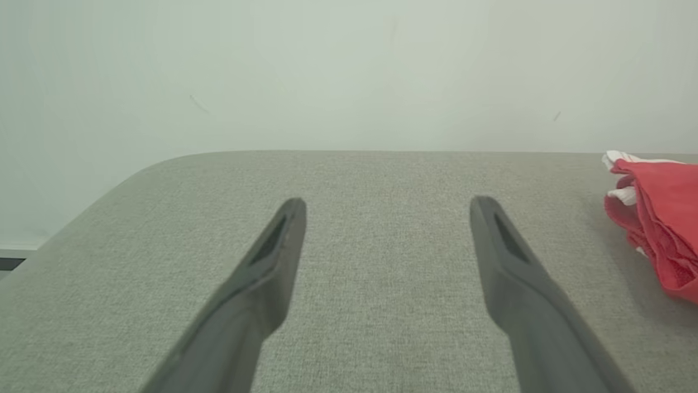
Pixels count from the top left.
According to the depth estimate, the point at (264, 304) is 0.082 m from the camera.
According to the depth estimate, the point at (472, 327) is 0.244 m from the camera.
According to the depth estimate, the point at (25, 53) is 0.657 m from the camera.
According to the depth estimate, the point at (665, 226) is 0.245 m from the camera.
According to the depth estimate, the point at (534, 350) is 0.071 m from the camera.
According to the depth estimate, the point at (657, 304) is 0.245 m from the camera.
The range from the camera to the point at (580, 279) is 0.269 m.
